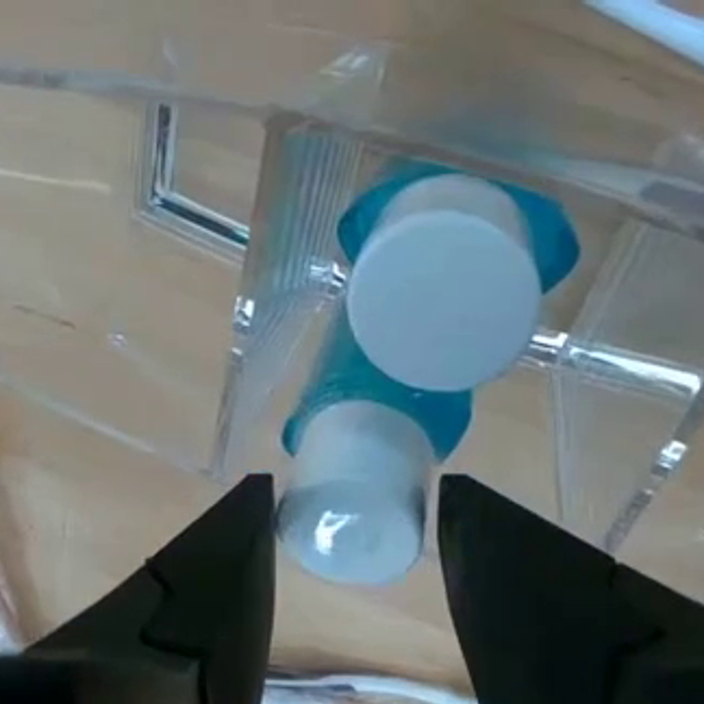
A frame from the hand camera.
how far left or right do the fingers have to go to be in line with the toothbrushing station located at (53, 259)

Left 84 mm.

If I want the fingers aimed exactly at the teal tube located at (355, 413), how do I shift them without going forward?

Left 2 mm; up 16 mm.

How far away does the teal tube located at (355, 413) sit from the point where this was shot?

102 mm.

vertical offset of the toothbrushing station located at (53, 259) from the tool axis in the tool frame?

Up 18 mm.

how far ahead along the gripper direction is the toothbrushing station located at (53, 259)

113 mm.

